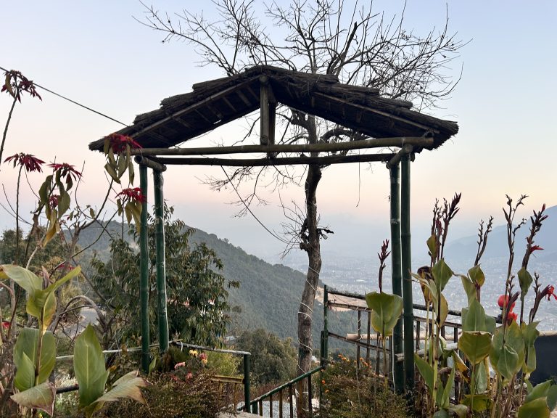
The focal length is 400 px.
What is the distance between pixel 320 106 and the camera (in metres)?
3.12

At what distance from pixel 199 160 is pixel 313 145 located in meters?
1.13

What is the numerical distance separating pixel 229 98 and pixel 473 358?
2.51 m

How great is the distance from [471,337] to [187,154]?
2.38m

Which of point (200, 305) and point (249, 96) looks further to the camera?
point (200, 305)

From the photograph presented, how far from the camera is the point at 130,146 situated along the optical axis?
2975 mm

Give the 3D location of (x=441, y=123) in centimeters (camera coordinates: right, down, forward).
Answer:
(108, -57, 264)

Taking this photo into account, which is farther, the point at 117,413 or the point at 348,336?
the point at 348,336

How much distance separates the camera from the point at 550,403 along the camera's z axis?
202 cm

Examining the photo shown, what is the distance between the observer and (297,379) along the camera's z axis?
329 centimetres

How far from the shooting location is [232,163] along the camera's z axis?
3.49 m

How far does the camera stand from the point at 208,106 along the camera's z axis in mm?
3252

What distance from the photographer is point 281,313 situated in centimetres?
2452

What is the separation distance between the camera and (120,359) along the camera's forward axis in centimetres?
322

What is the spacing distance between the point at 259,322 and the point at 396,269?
20746 mm

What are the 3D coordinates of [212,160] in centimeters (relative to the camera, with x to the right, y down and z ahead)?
(-59, -43, 352)

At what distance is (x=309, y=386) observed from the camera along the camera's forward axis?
11.3 feet

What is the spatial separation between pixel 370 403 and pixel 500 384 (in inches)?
32.1

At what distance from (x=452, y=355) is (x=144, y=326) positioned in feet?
7.61

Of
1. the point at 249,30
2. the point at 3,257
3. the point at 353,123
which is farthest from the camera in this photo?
the point at 3,257

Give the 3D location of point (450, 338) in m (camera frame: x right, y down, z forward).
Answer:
(2.44, 1.83, 5.62)

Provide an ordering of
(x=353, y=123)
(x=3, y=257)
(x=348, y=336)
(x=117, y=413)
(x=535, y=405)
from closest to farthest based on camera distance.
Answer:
1. (x=535, y=405)
2. (x=117, y=413)
3. (x=353, y=123)
4. (x=348, y=336)
5. (x=3, y=257)

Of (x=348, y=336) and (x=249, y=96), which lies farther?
(x=348, y=336)
